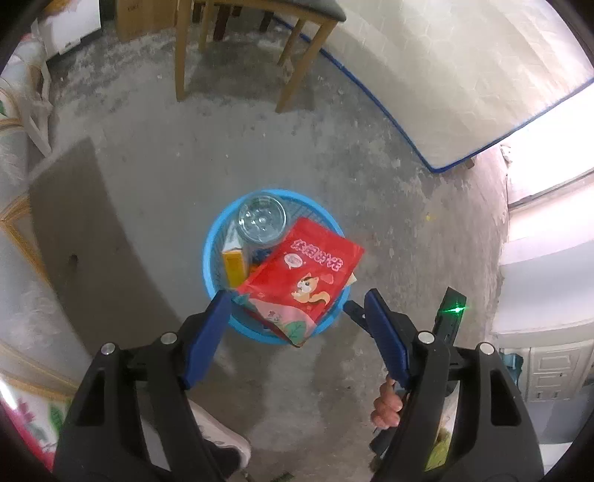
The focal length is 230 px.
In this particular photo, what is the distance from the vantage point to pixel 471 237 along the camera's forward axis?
102.1 cm

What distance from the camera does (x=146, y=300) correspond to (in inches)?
16.71

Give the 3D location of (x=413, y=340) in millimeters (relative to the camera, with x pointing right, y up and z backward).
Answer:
(47, -43, -78)

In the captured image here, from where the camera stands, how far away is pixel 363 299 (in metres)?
0.637

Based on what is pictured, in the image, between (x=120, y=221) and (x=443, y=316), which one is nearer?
(x=443, y=316)

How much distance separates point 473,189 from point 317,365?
1475 millimetres

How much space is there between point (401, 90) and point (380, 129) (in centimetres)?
23.2

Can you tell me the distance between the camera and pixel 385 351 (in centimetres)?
8.6

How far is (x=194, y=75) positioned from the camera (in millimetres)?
602

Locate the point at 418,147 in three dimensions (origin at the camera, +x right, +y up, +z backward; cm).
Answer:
(58.4, 43.0, -94.0)

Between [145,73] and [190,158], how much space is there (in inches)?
18.64

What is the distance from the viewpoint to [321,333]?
56.6 cm

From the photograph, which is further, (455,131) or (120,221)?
(455,131)

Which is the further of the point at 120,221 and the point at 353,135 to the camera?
the point at 353,135

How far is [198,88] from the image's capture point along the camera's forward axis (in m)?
0.596

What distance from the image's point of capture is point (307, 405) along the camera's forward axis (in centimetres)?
50.1

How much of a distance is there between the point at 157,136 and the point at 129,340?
0.545 m

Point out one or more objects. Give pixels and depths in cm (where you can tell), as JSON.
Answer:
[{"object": "red snack bag", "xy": [307, 274]}, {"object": "yellow box", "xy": [233, 265], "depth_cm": 34.0}, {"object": "wooden chair", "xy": [302, 69], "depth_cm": 51.2}, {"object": "clear bottle", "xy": [261, 220]}, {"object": "blue plastic basket", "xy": [211, 259], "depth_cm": 31.4}, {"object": "blue-edged mattress", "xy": [445, 92], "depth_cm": 67.0}]
